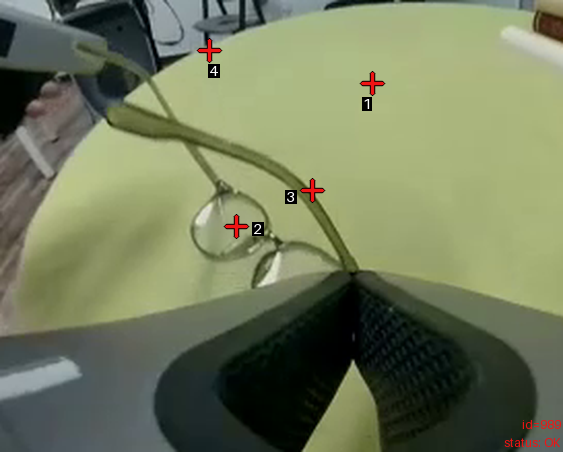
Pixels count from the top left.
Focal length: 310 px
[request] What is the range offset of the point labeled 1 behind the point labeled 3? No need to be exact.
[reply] 93 millimetres.
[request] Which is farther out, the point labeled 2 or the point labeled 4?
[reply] The point labeled 4.
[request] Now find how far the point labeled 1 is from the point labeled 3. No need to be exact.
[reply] 190 millimetres.
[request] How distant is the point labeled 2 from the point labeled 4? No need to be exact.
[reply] 440 millimetres.
